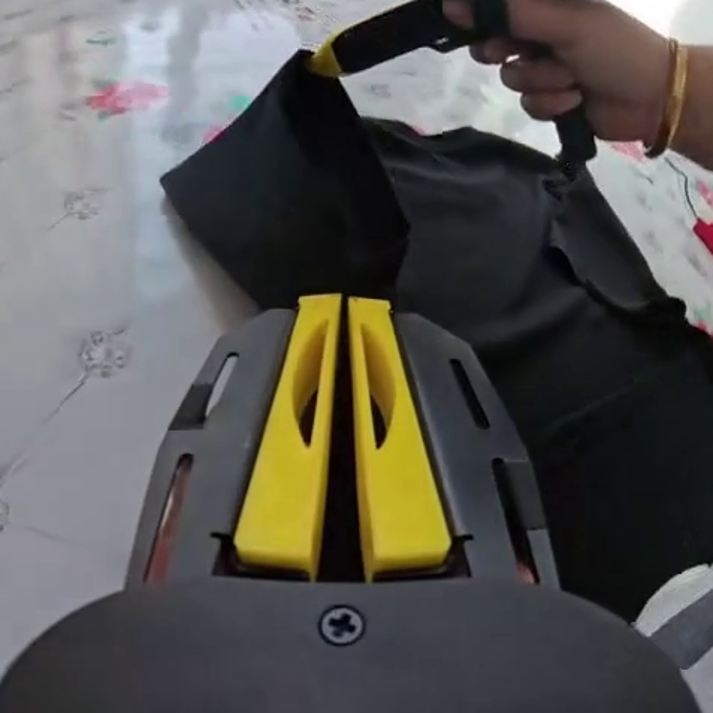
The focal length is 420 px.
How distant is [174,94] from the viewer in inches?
13.05

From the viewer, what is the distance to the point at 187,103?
331mm

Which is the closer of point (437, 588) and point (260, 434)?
point (437, 588)

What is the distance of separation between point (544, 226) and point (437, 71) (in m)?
0.34

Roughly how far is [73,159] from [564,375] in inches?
16.61

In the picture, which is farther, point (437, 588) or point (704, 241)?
point (704, 241)

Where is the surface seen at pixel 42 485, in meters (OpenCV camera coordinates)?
(-0.152, 0.068, 0.168)

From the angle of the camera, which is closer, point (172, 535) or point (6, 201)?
point (172, 535)

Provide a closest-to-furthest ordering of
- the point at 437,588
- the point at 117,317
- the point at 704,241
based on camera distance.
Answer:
the point at 437,588
the point at 117,317
the point at 704,241

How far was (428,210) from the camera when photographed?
342 millimetres

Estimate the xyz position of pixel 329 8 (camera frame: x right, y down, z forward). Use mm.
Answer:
(-45, -593, 561)

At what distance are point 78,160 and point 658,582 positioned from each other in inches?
21.41

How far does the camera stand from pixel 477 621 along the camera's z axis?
5.2cm

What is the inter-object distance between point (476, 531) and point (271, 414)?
4.5 cm

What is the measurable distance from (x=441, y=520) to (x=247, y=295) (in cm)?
21.1

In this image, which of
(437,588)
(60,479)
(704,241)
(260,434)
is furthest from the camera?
(704,241)

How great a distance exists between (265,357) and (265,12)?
651 millimetres

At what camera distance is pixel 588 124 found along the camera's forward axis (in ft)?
0.67

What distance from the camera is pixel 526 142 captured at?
0.49 meters

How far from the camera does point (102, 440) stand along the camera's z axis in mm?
189

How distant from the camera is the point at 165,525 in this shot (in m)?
0.07

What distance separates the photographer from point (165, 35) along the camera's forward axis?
386mm

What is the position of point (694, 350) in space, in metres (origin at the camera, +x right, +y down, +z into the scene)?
(0.369, 0.006, 0.373)
